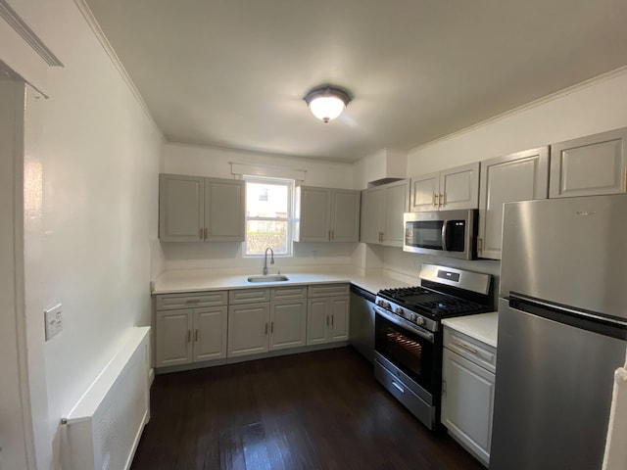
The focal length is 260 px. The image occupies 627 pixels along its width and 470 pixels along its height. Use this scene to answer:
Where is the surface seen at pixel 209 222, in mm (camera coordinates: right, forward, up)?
(-1222, 3100, 143)

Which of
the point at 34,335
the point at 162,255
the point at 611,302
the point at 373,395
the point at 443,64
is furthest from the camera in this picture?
the point at 162,255

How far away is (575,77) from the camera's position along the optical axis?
5.47 feet

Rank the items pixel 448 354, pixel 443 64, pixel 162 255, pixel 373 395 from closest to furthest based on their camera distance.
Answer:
pixel 443 64 → pixel 448 354 → pixel 373 395 → pixel 162 255

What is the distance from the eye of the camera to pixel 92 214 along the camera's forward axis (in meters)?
1.36

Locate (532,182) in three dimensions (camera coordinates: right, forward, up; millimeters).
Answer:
(1445, 1746, 346)

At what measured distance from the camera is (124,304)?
5.95 ft

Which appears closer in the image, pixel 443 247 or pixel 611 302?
pixel 611 302

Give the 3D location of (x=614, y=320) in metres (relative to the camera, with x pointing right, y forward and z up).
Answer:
(1.24, 1.09, -0.35)

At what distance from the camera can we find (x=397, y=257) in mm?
3543

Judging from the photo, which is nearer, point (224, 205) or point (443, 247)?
point (443, 247)

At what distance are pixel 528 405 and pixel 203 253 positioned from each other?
3.25 meters

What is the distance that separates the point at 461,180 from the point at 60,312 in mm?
2674

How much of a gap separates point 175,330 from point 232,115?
7.07ft

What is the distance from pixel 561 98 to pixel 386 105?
1191 millimetres

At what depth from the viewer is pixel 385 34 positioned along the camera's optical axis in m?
1.34

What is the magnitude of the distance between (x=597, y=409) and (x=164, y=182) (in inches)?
142

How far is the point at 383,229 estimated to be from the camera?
128 inches

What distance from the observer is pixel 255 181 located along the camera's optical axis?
11.9 ft

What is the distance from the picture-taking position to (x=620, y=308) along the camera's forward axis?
1.07 meters

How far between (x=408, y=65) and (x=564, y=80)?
1057 millimetres

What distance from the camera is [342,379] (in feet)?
8.79

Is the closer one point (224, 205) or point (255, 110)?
point (255, 110)
